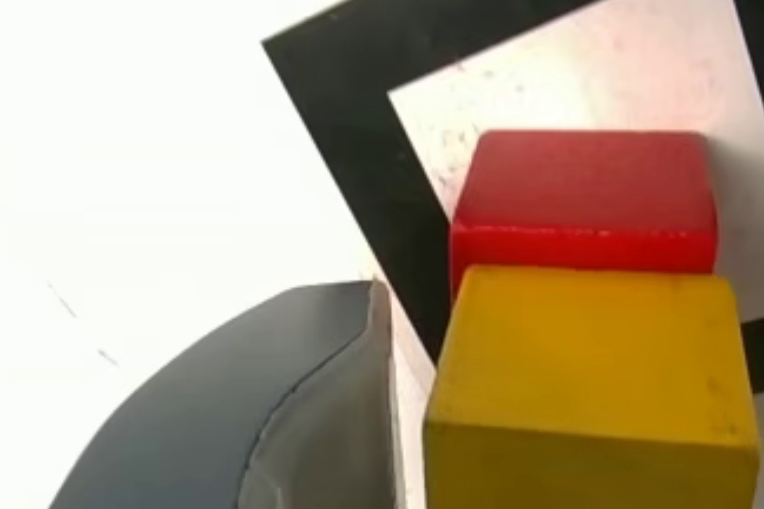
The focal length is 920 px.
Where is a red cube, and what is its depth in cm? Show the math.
Pixel: (588, 199)
Edge pixels: (454, 213), (713, 193)
Size in pixels = √((713 - 454)² + (213 - 193)²) = 260 px
Real size ≈ 4.1 cm
Distance = focal length · real size / size in pixels = 920 · 4.1 / 260 = 14.5 cm
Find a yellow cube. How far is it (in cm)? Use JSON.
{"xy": [593, 458], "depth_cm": 11.0}
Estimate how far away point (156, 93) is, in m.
0.184
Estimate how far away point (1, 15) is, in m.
0.181
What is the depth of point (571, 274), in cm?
13.7
